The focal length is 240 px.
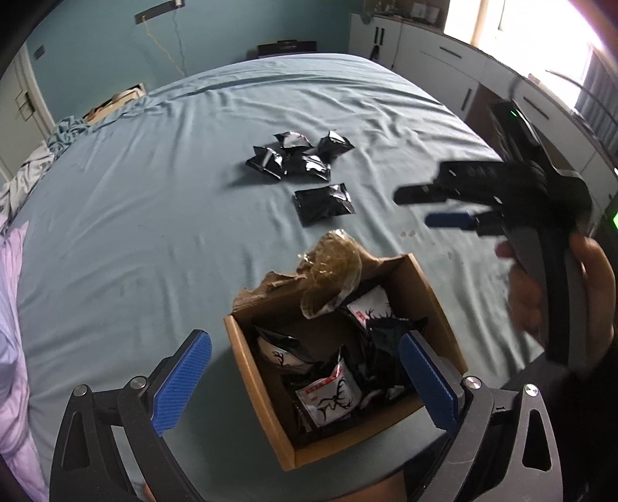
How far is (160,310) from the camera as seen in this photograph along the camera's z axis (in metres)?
0.25

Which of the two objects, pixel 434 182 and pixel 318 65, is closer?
pixel 434 182

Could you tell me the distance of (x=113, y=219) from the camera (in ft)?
1.01

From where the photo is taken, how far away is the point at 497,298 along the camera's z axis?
26.3cm

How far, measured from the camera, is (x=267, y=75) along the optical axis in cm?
57.0

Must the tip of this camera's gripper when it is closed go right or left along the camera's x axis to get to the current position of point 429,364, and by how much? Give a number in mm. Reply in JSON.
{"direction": "right", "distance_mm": 50}

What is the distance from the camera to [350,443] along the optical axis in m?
0.14

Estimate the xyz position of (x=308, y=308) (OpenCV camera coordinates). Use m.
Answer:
(0.002, 0.038, 0.197)

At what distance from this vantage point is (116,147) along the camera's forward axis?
41.8cm

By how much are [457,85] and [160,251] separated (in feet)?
4.61

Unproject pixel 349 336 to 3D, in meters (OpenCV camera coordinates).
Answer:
(0.045, 0.077, 0.241)

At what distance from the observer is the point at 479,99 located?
71.7cm

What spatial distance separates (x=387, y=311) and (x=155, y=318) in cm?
26.1

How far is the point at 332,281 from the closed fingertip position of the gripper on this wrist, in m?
0.07

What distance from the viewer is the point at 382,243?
0.30 meters

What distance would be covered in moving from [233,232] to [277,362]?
17.8 centimetres

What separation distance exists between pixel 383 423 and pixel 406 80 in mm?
955

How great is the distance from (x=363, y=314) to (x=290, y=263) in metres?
0.11

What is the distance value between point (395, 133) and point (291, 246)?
0.34 meters

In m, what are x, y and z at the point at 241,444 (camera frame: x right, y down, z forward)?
(-0.066, 0.184, 0.184)

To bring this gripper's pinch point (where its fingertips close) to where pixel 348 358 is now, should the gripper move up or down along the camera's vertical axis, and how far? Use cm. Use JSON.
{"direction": "down", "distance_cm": 5.2}

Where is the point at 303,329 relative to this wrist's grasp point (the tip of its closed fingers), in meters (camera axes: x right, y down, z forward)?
(-0.003, 0.035, 0.113)

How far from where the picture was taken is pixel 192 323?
242 millimetres

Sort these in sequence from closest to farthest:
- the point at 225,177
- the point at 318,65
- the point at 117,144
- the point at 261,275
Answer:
the point at 261,275 < the point at 225,177 < the point at 117,144 < the point at 318,65

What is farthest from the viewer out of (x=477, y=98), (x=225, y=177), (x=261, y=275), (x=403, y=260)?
(x=477, y=98)

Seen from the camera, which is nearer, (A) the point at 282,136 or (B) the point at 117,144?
(A) the point at 282,136

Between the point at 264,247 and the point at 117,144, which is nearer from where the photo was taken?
the point at 264,247
